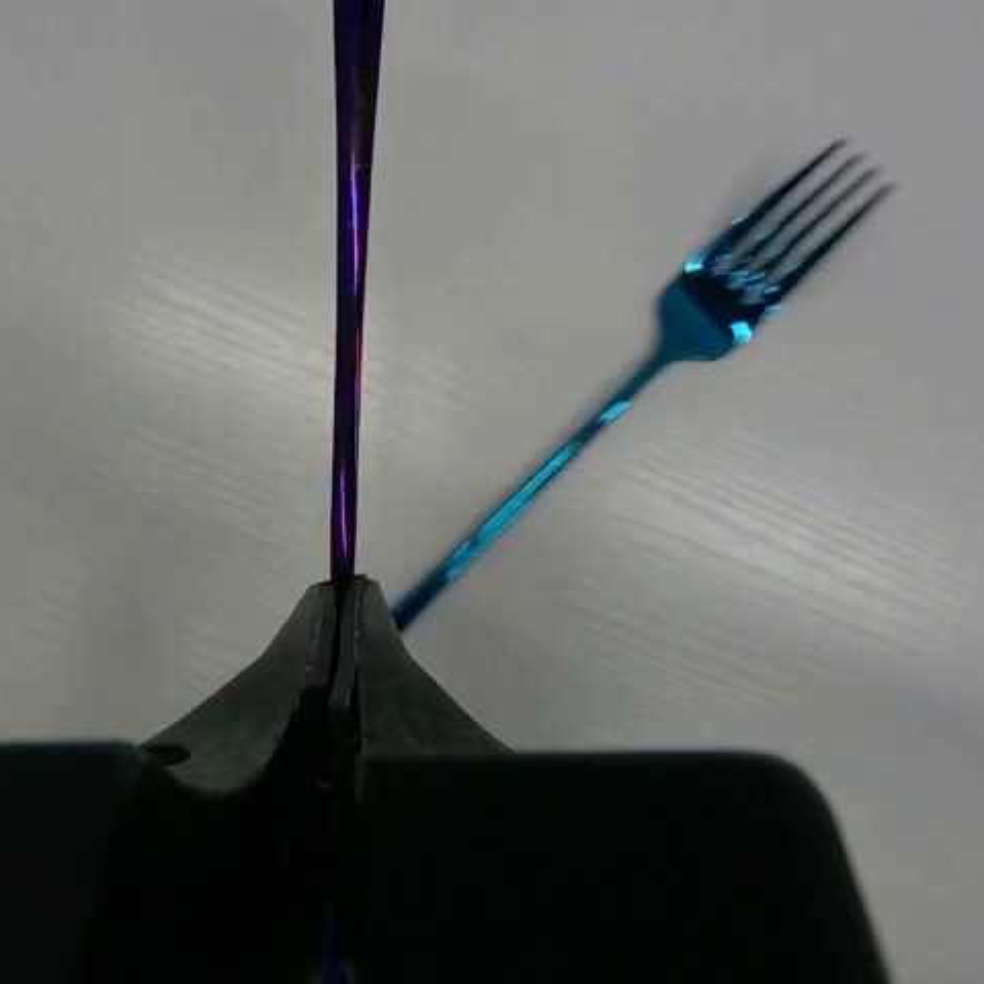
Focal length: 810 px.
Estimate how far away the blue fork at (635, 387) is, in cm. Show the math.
True size: about 14.6 cm
Endpoints: (455, 580), (854, 156)
Size in pixels = sqrt((854 - 455)^2 + (580 - 156)^2) = 582 px
Depth = focal length * true size / size in pixels = 810 * 14.6 / 582 = 20.3 cm
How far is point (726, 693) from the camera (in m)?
0.206
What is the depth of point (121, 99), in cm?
21.2
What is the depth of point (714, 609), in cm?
20.6
